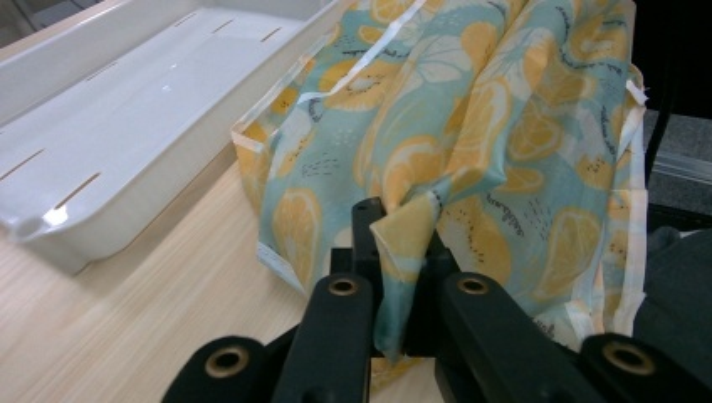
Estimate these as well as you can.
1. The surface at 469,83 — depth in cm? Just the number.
12.0
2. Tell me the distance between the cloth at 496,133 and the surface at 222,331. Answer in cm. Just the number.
15.6
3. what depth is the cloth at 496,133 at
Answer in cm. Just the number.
9.3
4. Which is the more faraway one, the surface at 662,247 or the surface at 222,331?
surface at 662,247
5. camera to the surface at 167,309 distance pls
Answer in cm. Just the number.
18.7
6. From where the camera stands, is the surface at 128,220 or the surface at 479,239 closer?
surface at 479,239
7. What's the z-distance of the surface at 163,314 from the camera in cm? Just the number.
18.5
